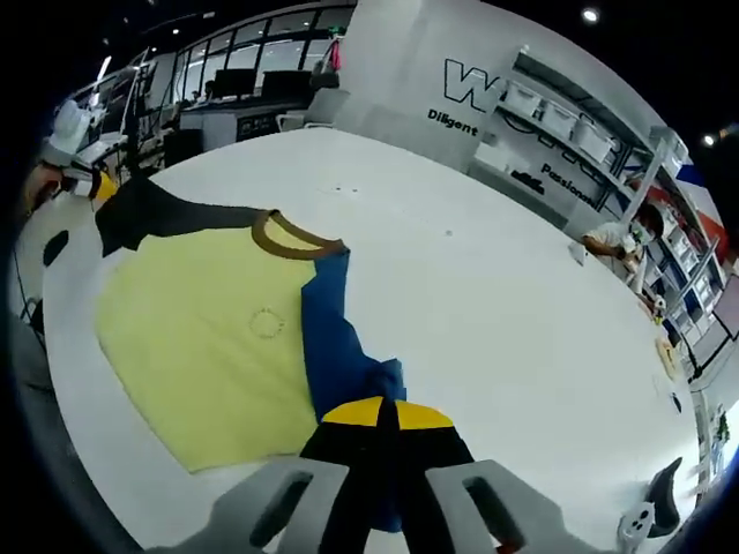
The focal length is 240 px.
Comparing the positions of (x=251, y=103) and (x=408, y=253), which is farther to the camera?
(x=251, y=103)

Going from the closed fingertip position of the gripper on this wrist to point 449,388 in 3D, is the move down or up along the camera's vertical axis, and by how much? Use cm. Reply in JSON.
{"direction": "down", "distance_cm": 4.0}

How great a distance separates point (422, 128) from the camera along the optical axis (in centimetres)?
94.3

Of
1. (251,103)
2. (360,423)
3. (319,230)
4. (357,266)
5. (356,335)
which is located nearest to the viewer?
(360,423)

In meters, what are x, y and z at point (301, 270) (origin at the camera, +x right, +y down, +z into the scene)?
(-0.093, -0.021, 0.265)

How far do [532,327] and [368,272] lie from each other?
0.826 ft

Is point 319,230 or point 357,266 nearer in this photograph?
point 357,266

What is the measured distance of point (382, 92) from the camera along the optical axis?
190.0 cm

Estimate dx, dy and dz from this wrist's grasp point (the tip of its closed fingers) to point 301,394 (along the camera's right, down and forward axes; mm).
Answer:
(-76, 28, 45)

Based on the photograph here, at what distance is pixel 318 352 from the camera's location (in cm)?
18.7

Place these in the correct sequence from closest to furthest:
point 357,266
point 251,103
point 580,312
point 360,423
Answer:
1. point 360,423
2. point 357,266
3. point 580,312
4. point 251,103

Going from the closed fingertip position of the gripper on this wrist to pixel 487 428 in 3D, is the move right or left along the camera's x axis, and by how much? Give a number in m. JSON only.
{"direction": "right", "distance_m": 0.088}

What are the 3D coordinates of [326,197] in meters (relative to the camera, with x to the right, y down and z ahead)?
(-0.103, -0.163, 0.407)

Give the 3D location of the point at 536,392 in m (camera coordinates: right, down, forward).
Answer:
(0.181, 0.124, 0.229)

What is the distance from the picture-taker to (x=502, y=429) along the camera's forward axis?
19.0 centimetres

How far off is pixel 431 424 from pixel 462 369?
16.4 cm

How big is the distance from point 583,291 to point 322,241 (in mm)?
612

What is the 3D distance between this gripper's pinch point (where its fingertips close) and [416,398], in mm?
84

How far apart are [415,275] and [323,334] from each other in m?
0.160

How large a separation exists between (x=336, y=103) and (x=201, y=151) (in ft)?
4.635

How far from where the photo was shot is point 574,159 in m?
1.677

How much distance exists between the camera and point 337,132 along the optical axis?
2.846ft

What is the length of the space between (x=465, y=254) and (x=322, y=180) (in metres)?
0.320

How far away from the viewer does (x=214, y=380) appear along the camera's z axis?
154 mm

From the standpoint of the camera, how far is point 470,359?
0.244 m

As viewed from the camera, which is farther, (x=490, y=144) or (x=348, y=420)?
(x=490, y=144)

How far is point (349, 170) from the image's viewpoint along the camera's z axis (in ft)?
1.766
